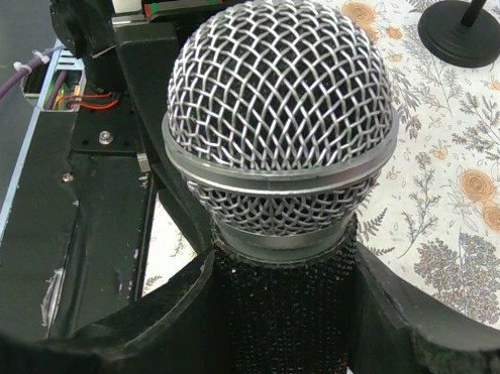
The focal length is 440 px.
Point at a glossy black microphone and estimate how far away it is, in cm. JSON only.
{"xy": [279, 126], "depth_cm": 7.8}
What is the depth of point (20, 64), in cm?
47.4
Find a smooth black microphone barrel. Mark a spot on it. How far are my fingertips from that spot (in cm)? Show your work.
Where the fingertips would meet: pixel (288, 250), depth ~ 14.9 cm
Smooth black microphone barrel: pixel (288, 299), depth ~ 10.6 cm
Ahead = object depth - fingertip depth = 10.6 - 14.9 = -4.3 cm
Right of the fingertips ~ 0.0 cm
Down from the fingertips ~ 0.7 cm
Total distance = sqrt(ahead**2 + right**2 + down**2) = sqrt((-4.3)**2 + 0.0**2 + 0.7**2) = 4.4 cm
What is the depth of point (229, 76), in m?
0.08
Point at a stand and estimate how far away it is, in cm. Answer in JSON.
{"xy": [461, 30], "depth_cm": 56.5}
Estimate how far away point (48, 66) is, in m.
0.49
